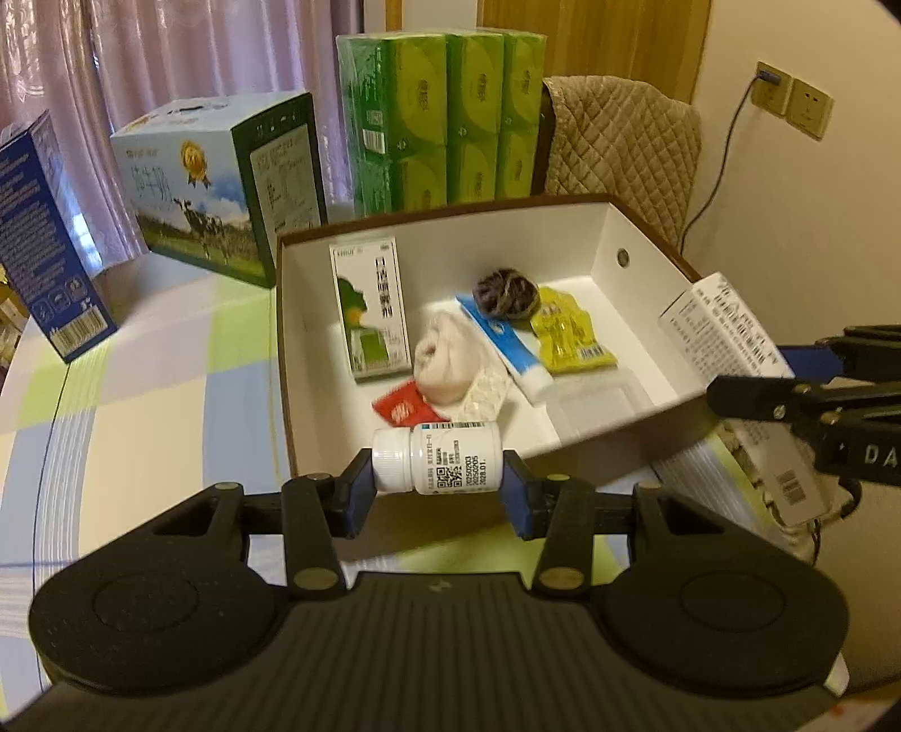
In a camera frame with z pointing forward, is the z-offset from the yellow packet located at (x=564, y=331) to the small white pill bottle located at (x=429, y=458) positive or negative?
Negative.
Should I tell someone to clear more table space for the green-and-white medicine box located at (x=367, y=275) than for the small white pill bottle located at (x=429, y=458)?
Yes.
Is it a mistake to think the yellow packet located at (x=564, y=331) is smaller in real life than the small white pill bottle located at (x=429, y=458)?
Yes.
Applying a synthetic depth-of-field filter focused right near the lens, which would lose more detail, the small white pill bottle located at (x=429, y=458) or the yellow packet located at (x=564, y=331)?
The yellow packet.
If you guide a person sharing the camera's view toward the blue carton located at (x=83, y=318) by clock directions, with 12 straight ahead, is it closer to 9 o'clock or 3 o'clock?
9 o'clock.
